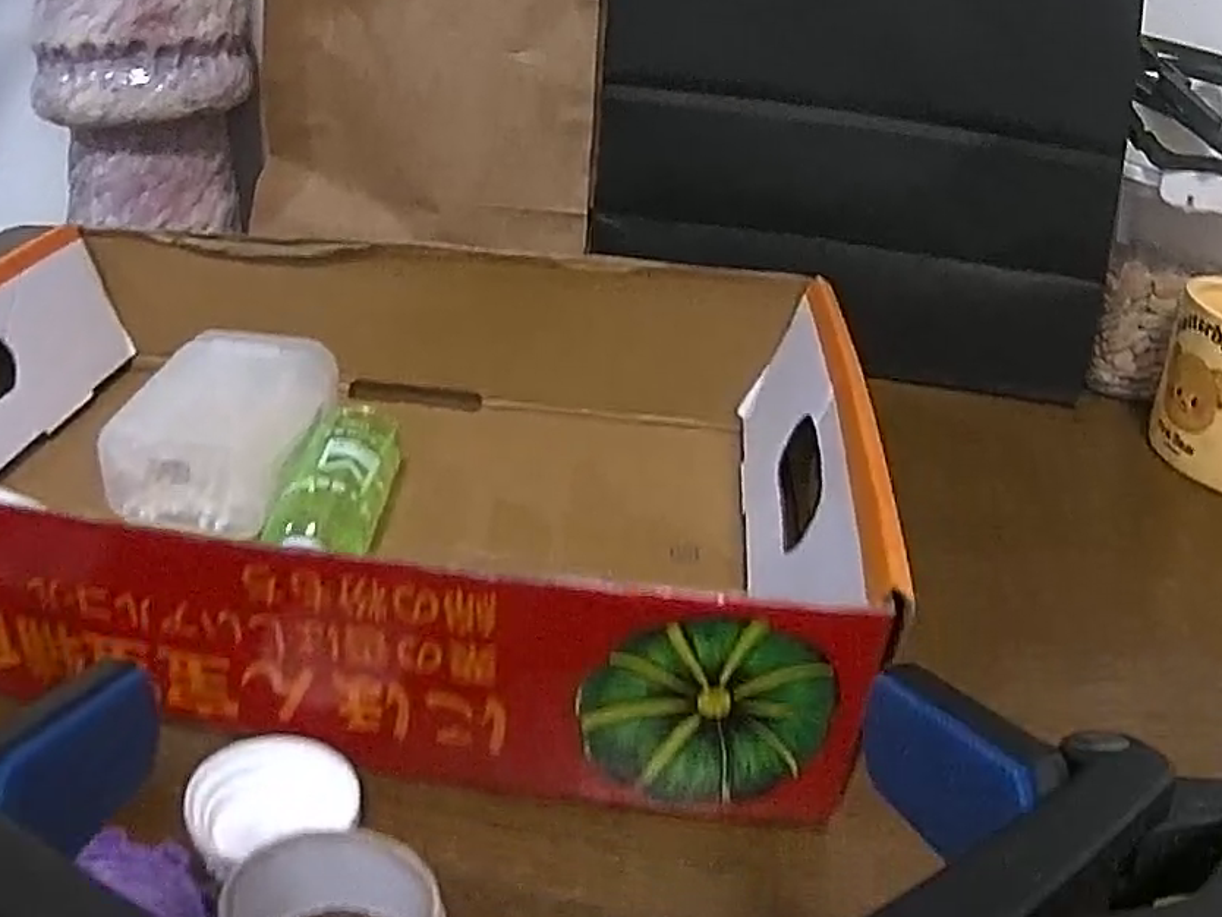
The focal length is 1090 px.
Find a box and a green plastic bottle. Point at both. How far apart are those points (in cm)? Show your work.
Box: pixel (629, 629), depth ≈ 23.3 cm
Green plastic bottle: pixel (345, 465), depth ≈ 35.4 cm
Offset in the image plane ≈ 8.6 cm
Depth offset = 35.4 - 23.3 = 12.1 cm
Distance = √(offset in the image plane² + depth offset²) = √(8.6² + 12.1²) = 14.8 cm
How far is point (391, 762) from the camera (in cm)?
26.6
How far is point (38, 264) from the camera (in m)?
0.44
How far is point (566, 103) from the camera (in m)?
0.55
